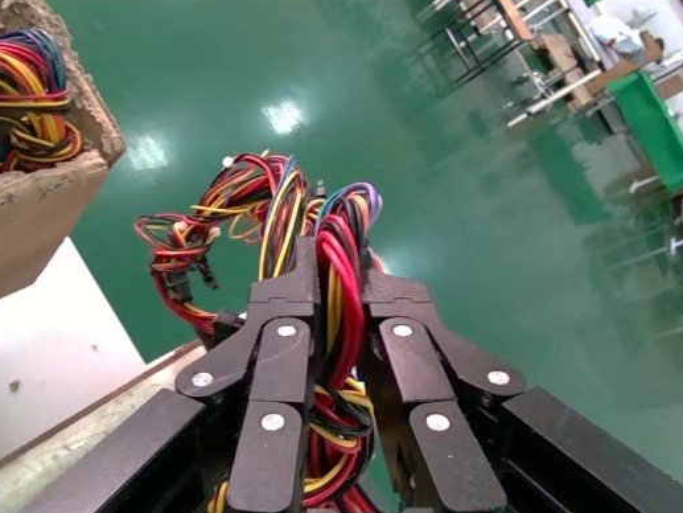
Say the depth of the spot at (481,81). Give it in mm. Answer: 4096 mm
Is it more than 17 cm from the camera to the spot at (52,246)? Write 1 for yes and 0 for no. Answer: 1
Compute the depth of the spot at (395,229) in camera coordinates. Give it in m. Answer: 2.618 m
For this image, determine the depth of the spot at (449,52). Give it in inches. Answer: 153.3 in
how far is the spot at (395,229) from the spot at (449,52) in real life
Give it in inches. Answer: 72.5 in
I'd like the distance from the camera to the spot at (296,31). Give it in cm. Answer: 264.7 cm
